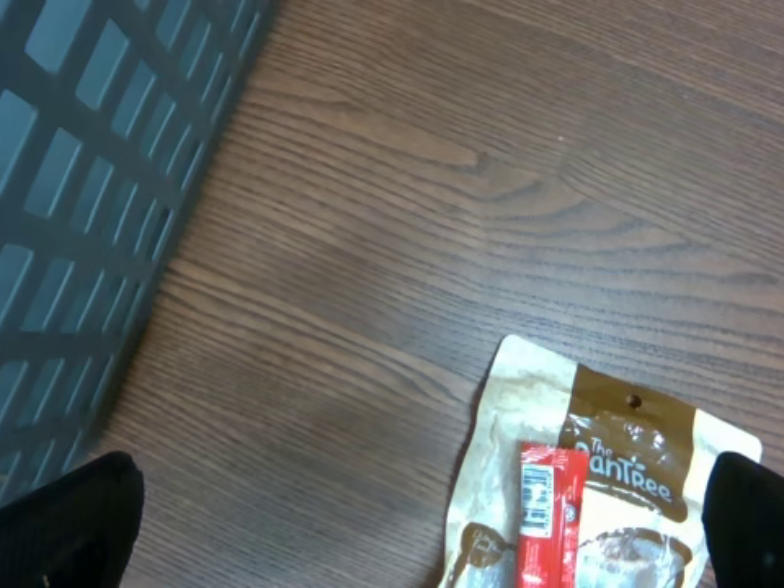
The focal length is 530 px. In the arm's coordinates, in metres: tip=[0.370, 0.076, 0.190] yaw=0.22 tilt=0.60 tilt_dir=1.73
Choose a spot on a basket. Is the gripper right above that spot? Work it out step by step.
Basket: pixel (22, 213)
Going straight down, the gripper lands at: (398, 408)
Error right in the image ≈ -0.111 m
Error up in the image ≈ 0.064 m
Image right, in the arm's axes = (cos(yaw), sin(yaw)) = (cos(0.22), sin(0.22)) = (0.976, 0.218)
Image up, in the arm's axes = (-sin(yaw), cos(yaw)) = (-0.218, 0.976)
Move = error right · image right + error up · image up = -0.111 · (0.976, 0.218) + 0.064 · (-0.218, 0.976) = (-0.122, 0.038) m
Goal = tip + move = (0.370, 0.076) + (-0.122, 0.038) = (0.248, 0.114) m
Length of the move = √((-0.122)² + 0.038²) = 0.128 m
Lined up (within 0.02 m)? 0.128 ≥ 0.02, so no
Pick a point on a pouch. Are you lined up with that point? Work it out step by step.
Pouch: pixel (610, 458)
Going straight down, the gripper lands at: (398, 408)
Error right in the image ≈ 0.107 m
Error up in the image ≈ -0.024 m
Image right, in the arm's axes = (cos(yaw), sin(yaw)) = (cos(0.22), sin(0.22)) = (0.976, 0.218)
Image up, in the arm's axes = (-sin(yaw), cos(yaw)) = (-0.218, 0.976)
Move = error right · image right + error up · image up = 0.107 · (0.976, 0.218) + (-0.024) · (-0.218, 0.976) = (0.110, 0.000) m
Goal = tip + move = (0.370, 0.076) + (0.110, 0.000) = (0.480, 0.076) m
Length of the move = √(0.110² + 0.000²) = 0.110 m
Lined up (within 0.02 m)? 0.110 ≥ 0.02, so no
